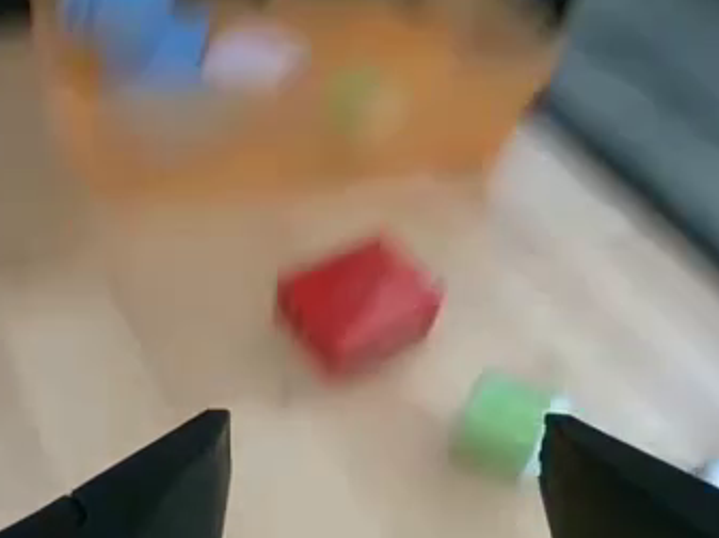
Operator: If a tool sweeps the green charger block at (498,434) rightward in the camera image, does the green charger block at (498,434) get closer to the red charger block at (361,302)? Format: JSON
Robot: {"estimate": "no"}
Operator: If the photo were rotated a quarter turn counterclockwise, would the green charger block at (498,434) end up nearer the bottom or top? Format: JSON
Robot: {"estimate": "top"}
